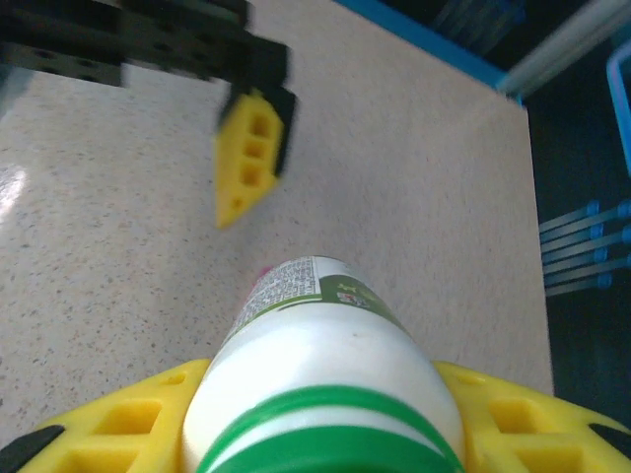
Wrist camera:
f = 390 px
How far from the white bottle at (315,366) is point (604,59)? ~79.1 cm
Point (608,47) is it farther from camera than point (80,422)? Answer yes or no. Yes
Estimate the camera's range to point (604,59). Somewhere near 61.7 cm.
